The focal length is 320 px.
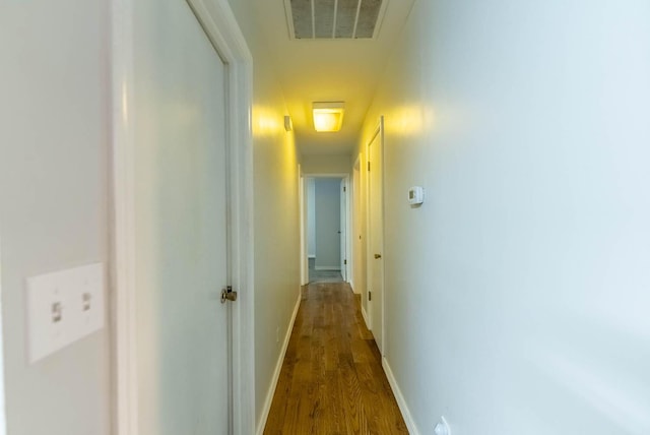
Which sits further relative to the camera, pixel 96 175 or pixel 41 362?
pixel 96 175

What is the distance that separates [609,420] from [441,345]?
2.66ft

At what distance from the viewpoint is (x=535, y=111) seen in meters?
0.75

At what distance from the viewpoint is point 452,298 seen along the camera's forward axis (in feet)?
4.08

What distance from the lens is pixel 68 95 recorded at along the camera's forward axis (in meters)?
0.48

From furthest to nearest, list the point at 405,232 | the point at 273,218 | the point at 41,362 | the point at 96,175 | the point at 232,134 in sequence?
the point at 273,218 → the point at 405,232 → the point at 232,134 → the point at 96,175 → the point at 41,362

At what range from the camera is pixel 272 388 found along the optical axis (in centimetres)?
213

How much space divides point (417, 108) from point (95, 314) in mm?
1578

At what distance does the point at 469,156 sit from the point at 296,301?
10.9 ft

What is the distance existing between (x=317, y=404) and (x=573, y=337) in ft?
5.88

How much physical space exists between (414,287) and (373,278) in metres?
1.59

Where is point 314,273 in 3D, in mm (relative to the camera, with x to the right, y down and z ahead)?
(-232, 1225, 6977)

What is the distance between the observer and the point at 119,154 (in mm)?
575

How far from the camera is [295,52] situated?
7.29 feet

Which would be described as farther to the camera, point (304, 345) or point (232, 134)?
point (304, 345)

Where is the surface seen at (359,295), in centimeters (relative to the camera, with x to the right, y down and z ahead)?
(52, 119, 490)

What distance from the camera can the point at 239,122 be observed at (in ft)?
4.83

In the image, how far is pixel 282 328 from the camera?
2.76m

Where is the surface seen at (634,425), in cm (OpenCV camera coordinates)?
(52, 35, 54)

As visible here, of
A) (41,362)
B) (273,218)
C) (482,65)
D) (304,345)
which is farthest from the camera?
(304,345)

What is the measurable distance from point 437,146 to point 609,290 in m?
0.93

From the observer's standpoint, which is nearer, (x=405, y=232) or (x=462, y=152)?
(x=462, y=152)

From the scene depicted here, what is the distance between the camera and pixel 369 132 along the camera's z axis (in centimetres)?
335
